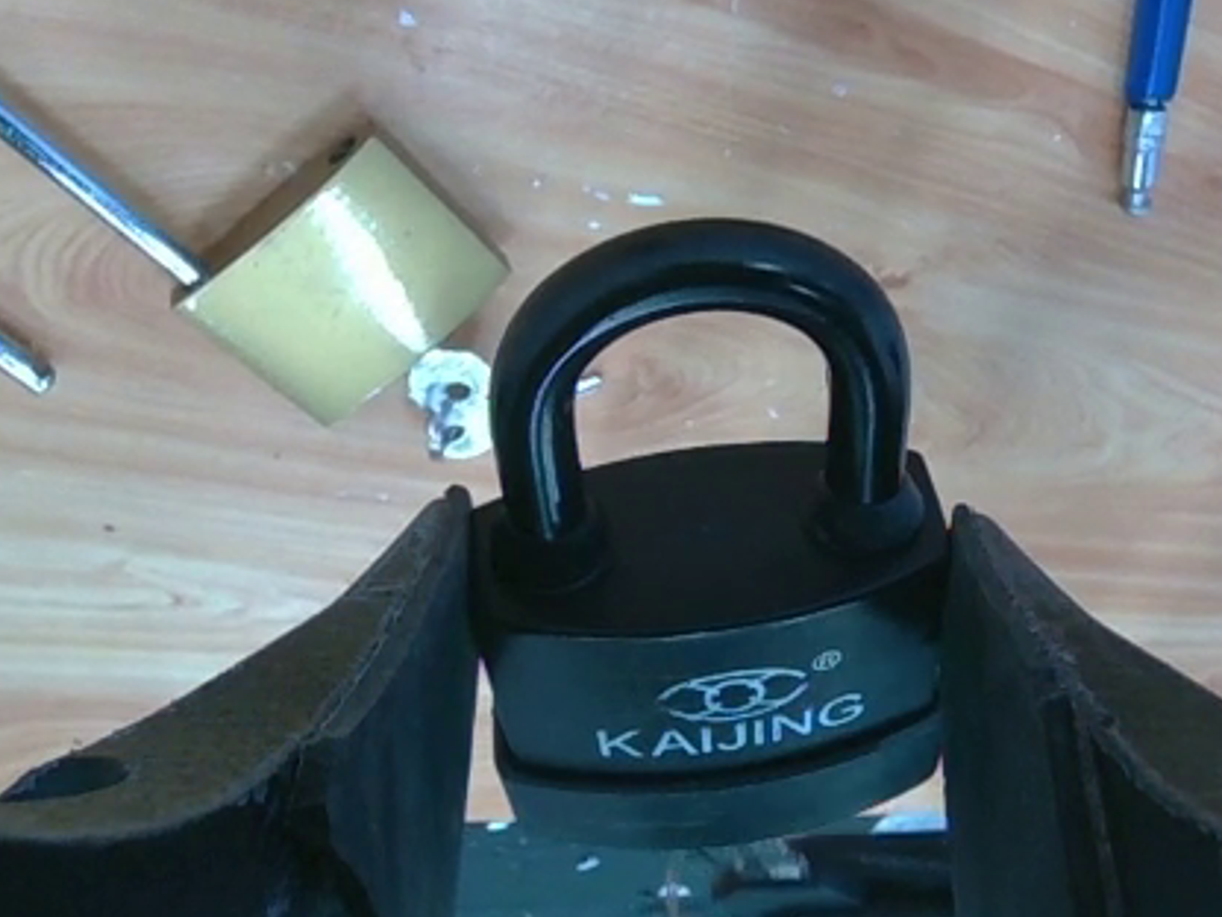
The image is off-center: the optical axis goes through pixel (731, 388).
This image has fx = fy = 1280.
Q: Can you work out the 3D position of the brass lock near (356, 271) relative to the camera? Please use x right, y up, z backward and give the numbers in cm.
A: (-7.9, 2.5, -26.9)
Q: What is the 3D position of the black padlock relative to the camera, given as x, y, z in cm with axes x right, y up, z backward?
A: (-0.3, -2.0, -13.1)
